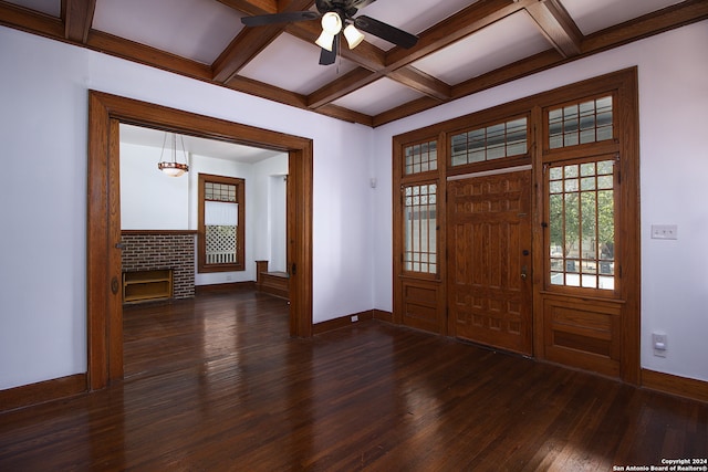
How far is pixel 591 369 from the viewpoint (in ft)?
10.3

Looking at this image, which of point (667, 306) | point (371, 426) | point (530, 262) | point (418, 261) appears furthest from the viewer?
point (418, 261)

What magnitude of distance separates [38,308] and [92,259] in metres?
0.52

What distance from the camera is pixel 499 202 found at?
3.80 m

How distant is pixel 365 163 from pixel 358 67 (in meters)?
1.75

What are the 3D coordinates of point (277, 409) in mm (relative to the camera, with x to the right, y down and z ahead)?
(-588, 1327, 2523)

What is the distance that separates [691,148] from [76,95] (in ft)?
16.8

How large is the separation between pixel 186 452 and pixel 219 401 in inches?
24.9

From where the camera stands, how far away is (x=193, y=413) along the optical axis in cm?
247

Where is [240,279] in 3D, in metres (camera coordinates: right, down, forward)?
(-2.78, 1.06, 8.10)

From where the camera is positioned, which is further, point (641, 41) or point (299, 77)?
point (299, 77)

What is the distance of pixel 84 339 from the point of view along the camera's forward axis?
112 inches

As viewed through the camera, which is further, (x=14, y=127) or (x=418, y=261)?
(x=418, y=261)

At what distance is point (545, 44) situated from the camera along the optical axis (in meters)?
3.18

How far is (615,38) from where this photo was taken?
2918 mm

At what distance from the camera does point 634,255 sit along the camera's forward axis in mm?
2906

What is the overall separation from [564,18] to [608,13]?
1.28ft

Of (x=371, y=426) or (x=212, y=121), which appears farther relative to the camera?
(x=212, y=121)

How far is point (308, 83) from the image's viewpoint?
13.0ft

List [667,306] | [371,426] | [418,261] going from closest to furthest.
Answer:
[371,426] < [667,306] < [418,261]

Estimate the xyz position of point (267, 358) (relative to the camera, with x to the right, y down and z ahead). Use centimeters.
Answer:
(-94, 133, 357)

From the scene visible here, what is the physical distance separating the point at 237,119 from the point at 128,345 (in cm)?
298

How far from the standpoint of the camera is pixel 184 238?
6953 millimetres
